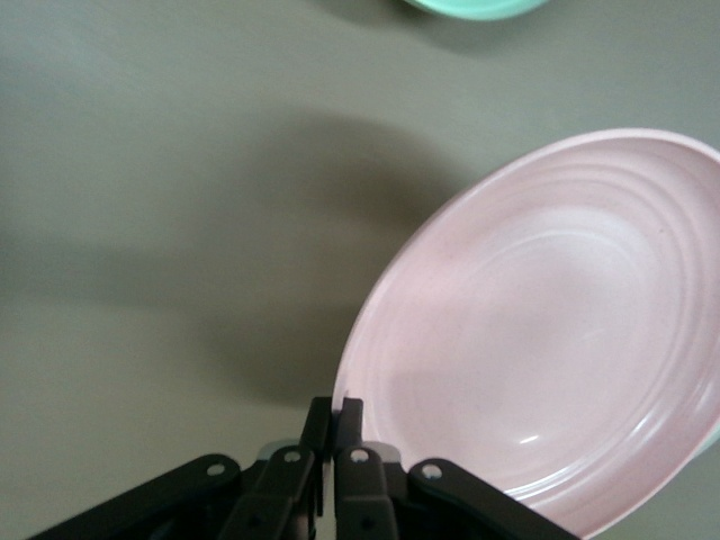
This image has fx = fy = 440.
(1) Where in the image do you see a pink plate, and how far from the camera (in cm)? If something is missing from the image, reply "N/A".
Solution: (551, 326), 19.5 centimeters
(2) I'd like the distance from the camera to the spot at pixel (56, 395).
Solution: 28.2 centimeters
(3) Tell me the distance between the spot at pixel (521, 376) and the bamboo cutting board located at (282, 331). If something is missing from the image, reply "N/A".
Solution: N/A
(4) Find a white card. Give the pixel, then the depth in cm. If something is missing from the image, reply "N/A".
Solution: N/A
(5) How far into the scene is the spot at pixel (182, 72), counting from the camera?
Solution: 23.4 centimeters
